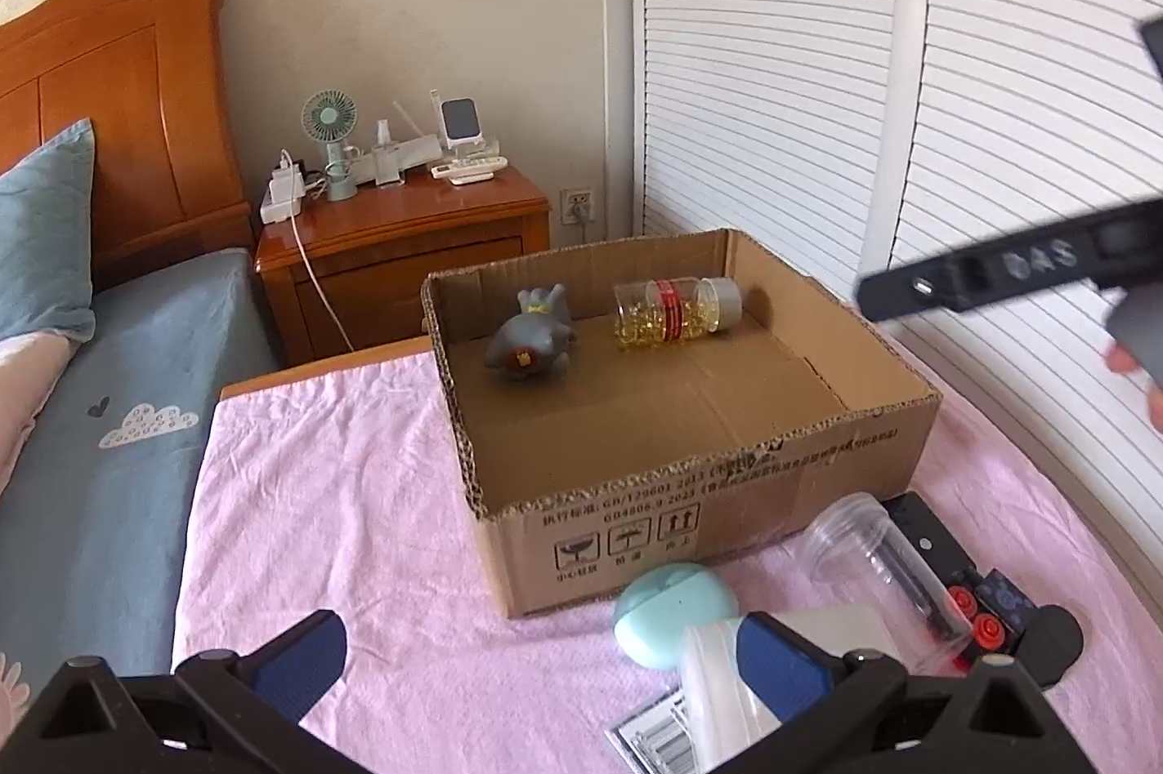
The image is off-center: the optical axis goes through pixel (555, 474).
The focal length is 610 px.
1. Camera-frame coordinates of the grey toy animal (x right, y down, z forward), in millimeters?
(-5, -81, 373)
